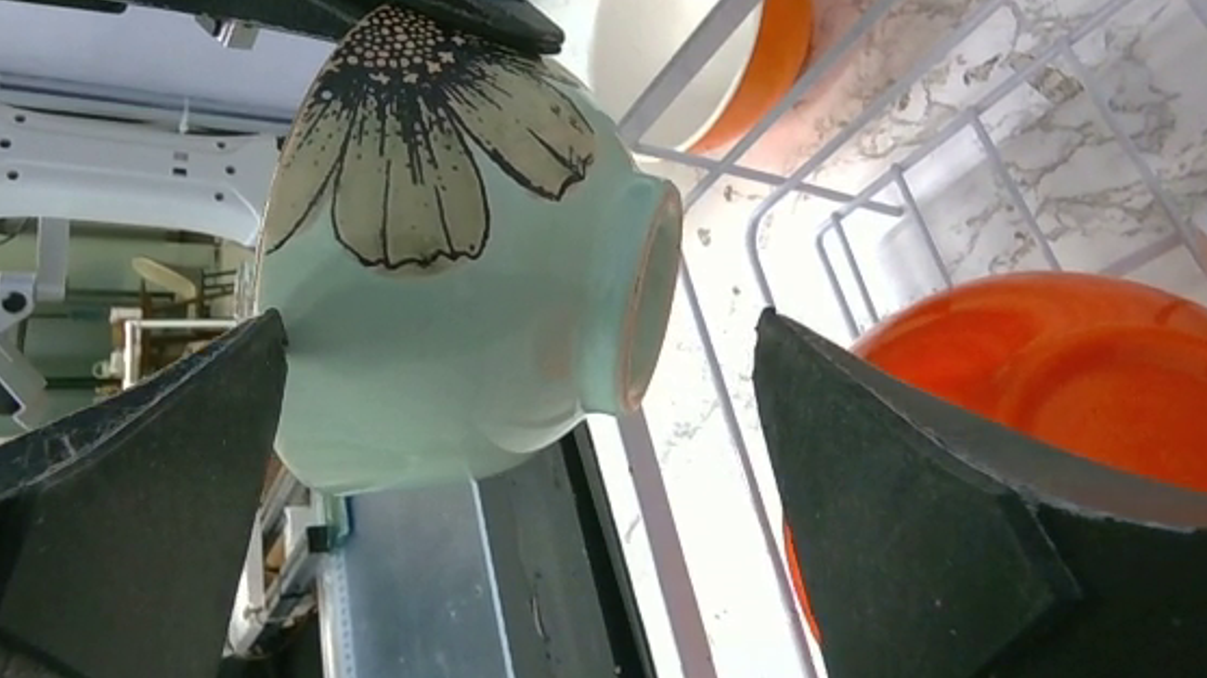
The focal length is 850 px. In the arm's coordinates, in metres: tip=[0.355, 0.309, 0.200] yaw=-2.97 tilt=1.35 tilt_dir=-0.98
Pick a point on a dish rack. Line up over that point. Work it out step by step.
Dish rack: pixel (1080, 63)
Where the gripper would land: (617, 339)
Gap right in the image ≈ 0.011 m
Gap up in the image ≈ 0.085 m
Image right, in the arm's axes = (cos(yaw), sin(yaw)) = (cos(-2.97), sin(-2.97)) = (-0.985, -0.171)
Image up, in the arm's axes = (-sin(yaw), cos(yaw)) = (0.171, -0.985)
Move = gap right · image right + gap up · image up = 0.011 · (-0.985, -0.171) + 0.085 · (0.171, -0.985) = (0.004, -0.086) m
Goal = tip + move = (0.355, 0.309) + (0.004, -0.086) = (0.359, 0.223) m
Length of the move = √(0.004² + (-0.086)²) = 0.086 m
Lined up before the move (within 0.02 m)? 0.086 ≥ 0.02, so no
